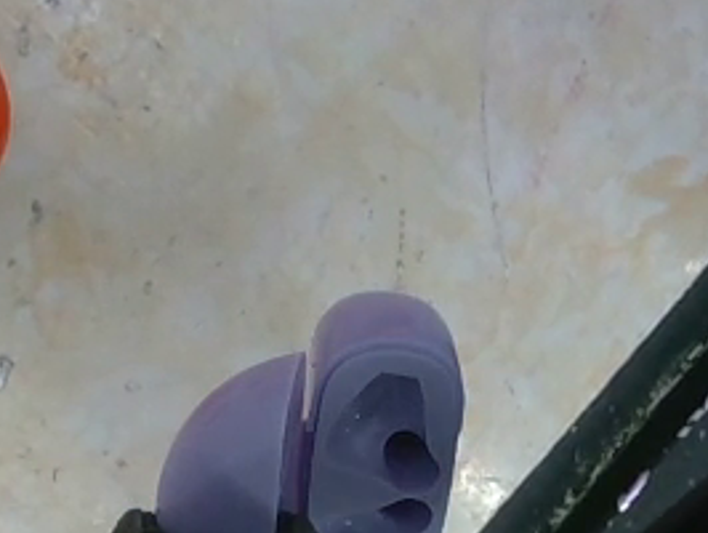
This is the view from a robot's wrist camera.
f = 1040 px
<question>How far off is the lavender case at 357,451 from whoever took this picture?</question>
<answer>Approximately 14.1 cm.</answer>
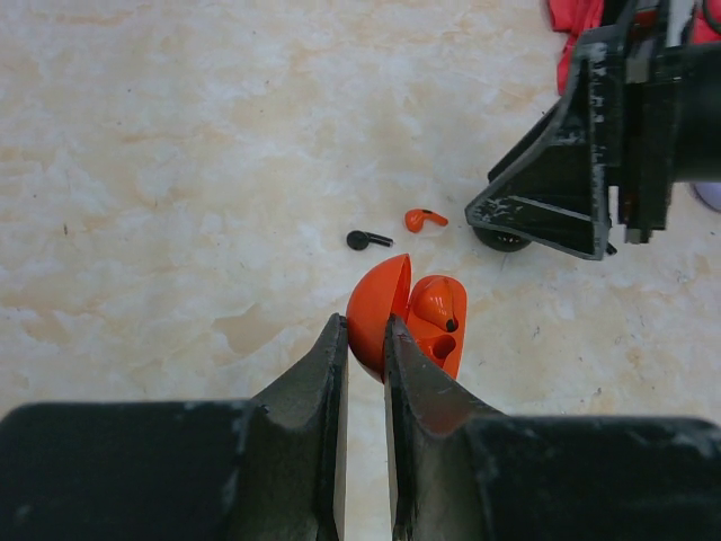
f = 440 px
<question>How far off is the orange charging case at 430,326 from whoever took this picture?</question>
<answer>Approximately 15.2 cm.</answer>
